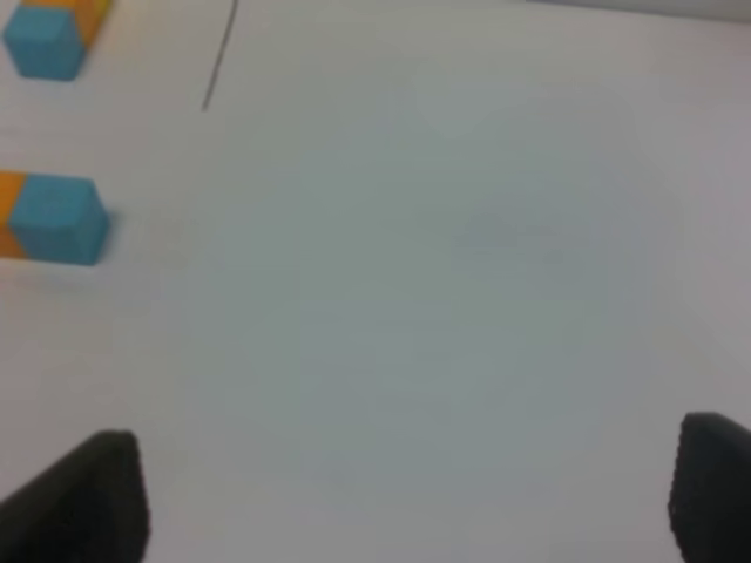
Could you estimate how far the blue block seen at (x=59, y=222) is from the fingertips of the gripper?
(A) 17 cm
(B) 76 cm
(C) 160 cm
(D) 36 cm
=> D
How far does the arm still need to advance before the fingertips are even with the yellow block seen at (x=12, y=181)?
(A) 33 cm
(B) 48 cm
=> A
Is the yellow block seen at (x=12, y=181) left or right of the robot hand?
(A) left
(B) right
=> A
